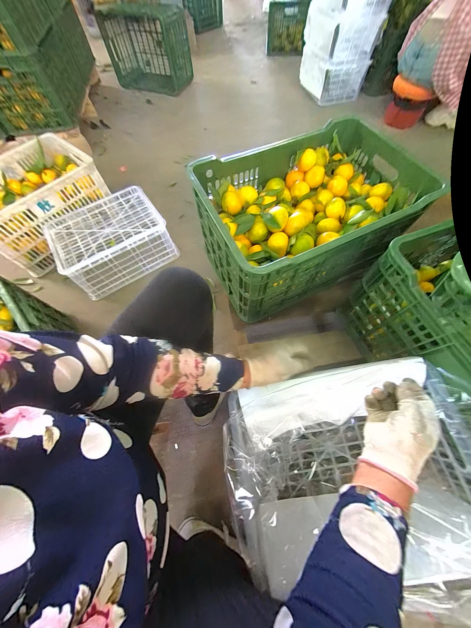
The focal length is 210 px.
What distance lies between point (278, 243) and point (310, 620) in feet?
1.790

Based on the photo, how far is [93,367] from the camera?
25.6 cm

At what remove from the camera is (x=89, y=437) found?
19.6 centimetres

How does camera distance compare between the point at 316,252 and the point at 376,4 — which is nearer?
the point at 316,252

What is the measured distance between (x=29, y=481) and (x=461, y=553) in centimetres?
52.1

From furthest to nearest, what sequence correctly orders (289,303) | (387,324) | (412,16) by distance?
1. (412,16)
2. (289,303)
3. (387,324)

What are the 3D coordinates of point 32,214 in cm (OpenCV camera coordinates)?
(-77.2, -37.7, 80.2)

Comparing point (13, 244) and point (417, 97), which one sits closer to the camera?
point (13, 244)

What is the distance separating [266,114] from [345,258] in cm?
151.6

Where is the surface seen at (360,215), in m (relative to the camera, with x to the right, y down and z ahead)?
(0.302, -0.238, 0.512)

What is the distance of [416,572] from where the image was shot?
30.2 cm

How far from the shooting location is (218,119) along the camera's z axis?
4.832 ft

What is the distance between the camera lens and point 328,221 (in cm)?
54.8

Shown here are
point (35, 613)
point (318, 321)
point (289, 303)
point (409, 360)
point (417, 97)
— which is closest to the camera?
point (35, 613)

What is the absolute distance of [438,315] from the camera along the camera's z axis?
377 mm

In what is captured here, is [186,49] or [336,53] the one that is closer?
[336,53]

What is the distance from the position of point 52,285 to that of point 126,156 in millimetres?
975

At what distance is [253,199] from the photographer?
1.909ft

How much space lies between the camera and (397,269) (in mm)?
423

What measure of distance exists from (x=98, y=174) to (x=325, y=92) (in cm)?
174.4

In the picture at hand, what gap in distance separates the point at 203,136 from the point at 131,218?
1063mm

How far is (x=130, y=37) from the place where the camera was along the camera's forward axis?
1.689 m

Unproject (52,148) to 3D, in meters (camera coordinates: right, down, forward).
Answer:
(-0.800, -0.722, 0.922)
